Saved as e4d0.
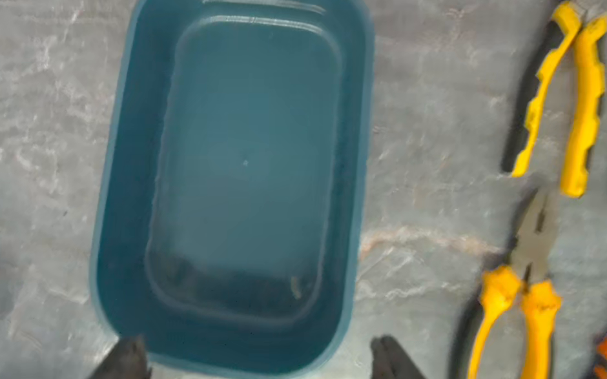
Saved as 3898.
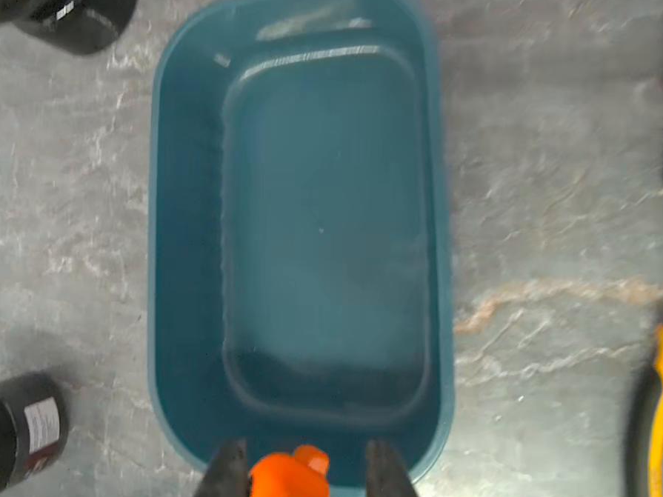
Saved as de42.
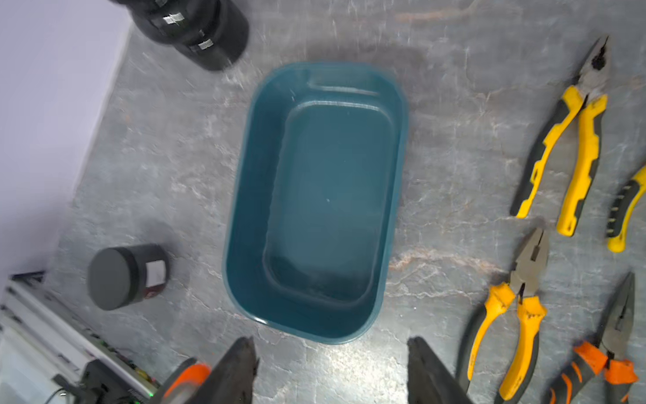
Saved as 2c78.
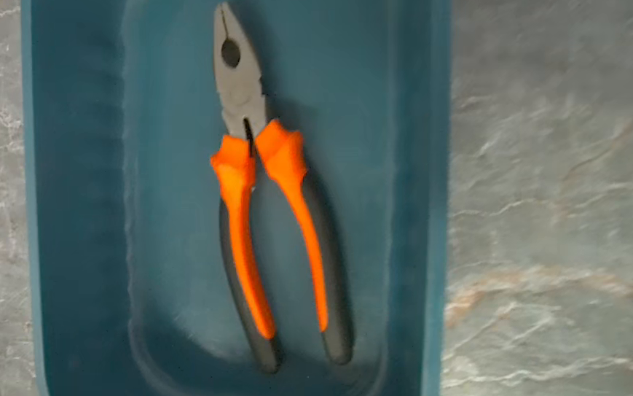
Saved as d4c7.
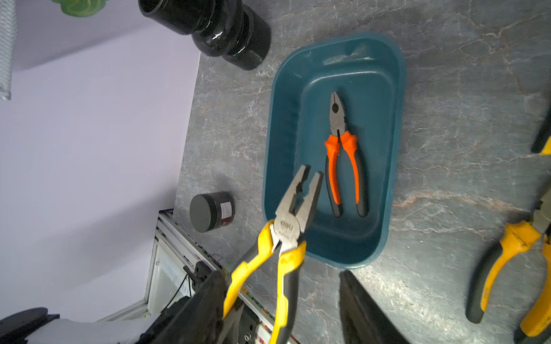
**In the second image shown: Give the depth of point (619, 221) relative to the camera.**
27.6cm

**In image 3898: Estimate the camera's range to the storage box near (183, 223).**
30.1cm

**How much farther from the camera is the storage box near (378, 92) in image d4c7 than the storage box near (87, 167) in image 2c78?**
4.2cm

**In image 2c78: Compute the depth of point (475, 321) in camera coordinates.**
23.6cm

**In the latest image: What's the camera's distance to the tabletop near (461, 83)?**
22.1cm

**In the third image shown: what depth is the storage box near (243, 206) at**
31.6cm

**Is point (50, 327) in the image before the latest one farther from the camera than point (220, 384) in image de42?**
yes

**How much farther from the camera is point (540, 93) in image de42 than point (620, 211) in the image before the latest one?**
6.2cm

